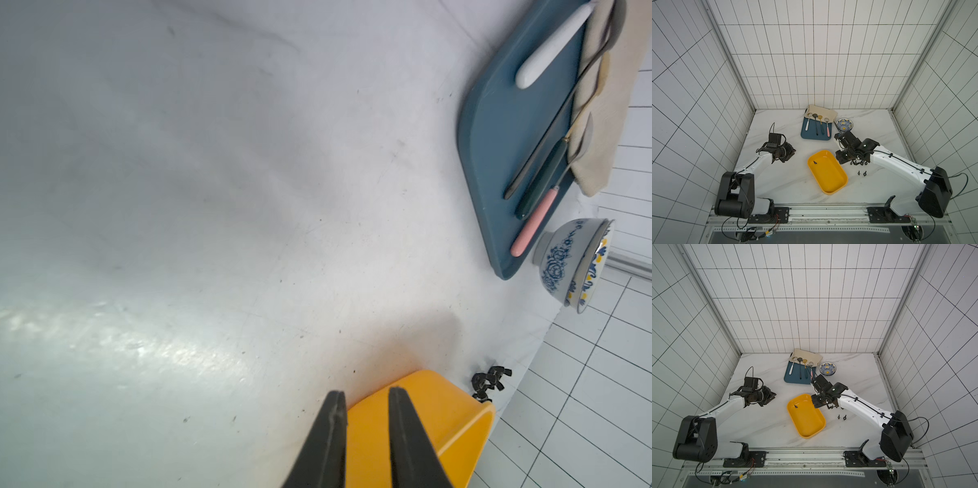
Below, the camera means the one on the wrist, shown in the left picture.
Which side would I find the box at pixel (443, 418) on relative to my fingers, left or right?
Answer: right
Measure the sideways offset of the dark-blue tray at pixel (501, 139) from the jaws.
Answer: 0.115 m to the right
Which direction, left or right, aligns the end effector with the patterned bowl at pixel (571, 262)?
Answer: right
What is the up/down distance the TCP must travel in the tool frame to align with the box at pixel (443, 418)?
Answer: 0.114 m down
